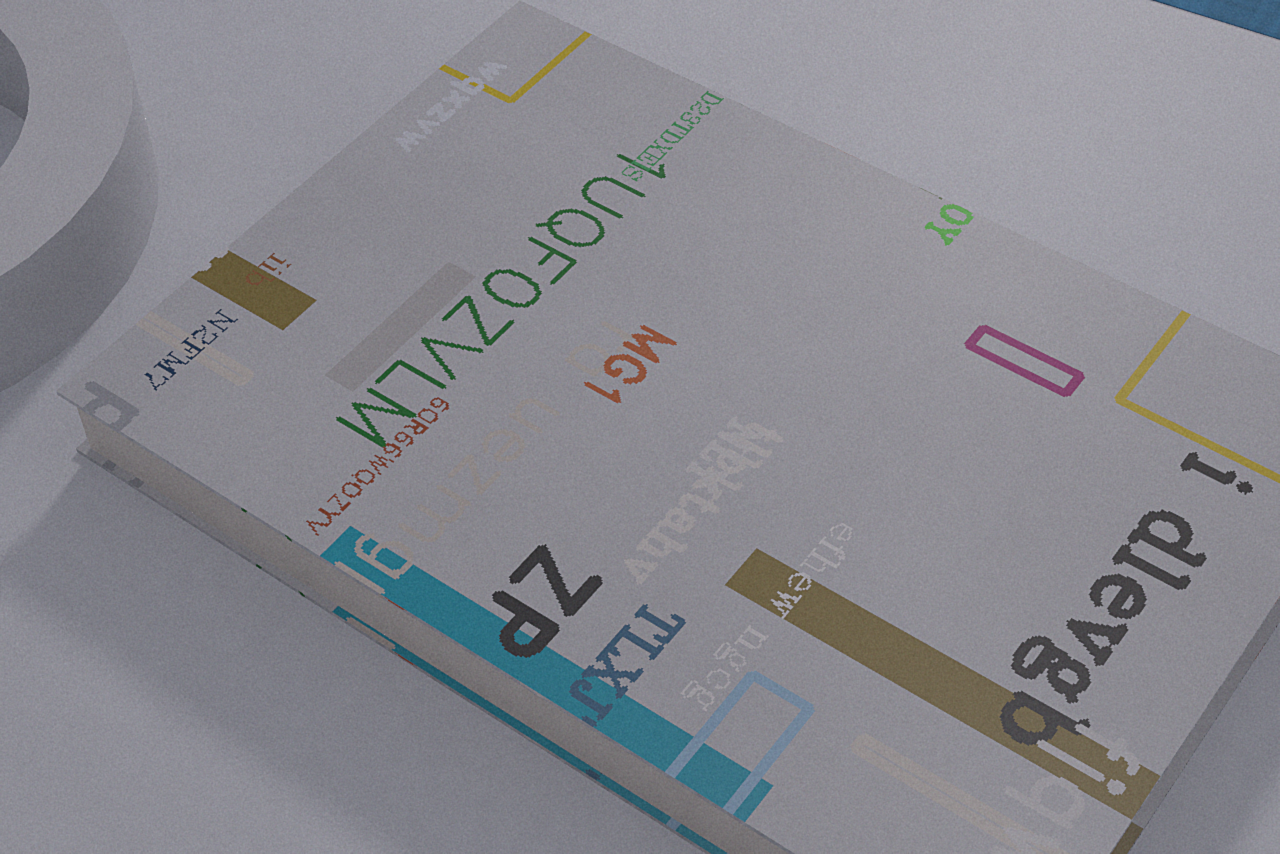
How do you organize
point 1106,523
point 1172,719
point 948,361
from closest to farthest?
point 1172,719 < point 1106,523 < point 948,361

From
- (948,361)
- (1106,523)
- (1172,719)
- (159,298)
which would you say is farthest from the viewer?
(159,298)

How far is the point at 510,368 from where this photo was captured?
35.2cm

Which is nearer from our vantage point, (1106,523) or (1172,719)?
(1172,719)

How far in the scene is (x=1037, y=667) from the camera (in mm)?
313

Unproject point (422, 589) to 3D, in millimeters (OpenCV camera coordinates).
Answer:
(-33, 25, 324)

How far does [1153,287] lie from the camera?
383 millimetres

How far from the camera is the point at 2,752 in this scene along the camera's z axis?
325 millimetres

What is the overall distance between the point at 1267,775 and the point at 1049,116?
147 millimetres

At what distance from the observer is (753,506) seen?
333 millimetres

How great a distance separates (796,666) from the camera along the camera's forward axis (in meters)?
0.314

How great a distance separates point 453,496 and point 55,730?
0.070 metres

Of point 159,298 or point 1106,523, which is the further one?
point 159,298

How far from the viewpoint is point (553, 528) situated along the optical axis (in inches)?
13.02

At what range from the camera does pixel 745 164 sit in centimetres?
38.3

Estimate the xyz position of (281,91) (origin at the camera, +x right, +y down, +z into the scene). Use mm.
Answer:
(-71, -66, 422)

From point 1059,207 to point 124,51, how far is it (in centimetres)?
17.5

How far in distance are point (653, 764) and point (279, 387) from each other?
3.71 inches

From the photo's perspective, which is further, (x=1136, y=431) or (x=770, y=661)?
(x=1136, y=431)

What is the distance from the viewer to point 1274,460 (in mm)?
337

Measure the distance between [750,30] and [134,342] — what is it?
14.5 centimetres

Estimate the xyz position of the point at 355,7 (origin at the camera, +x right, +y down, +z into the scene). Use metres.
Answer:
(-0.058, -0.086, 0.438)

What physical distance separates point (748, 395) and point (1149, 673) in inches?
3.09
